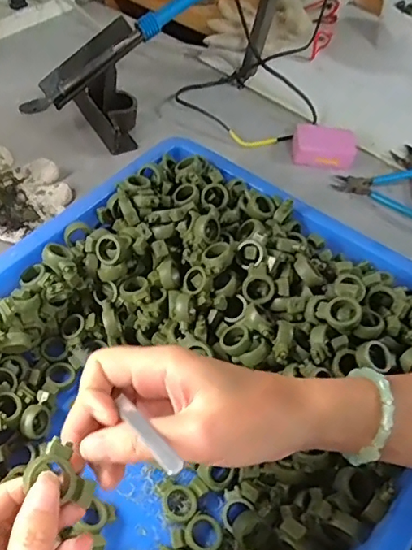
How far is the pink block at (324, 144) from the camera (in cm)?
64.9
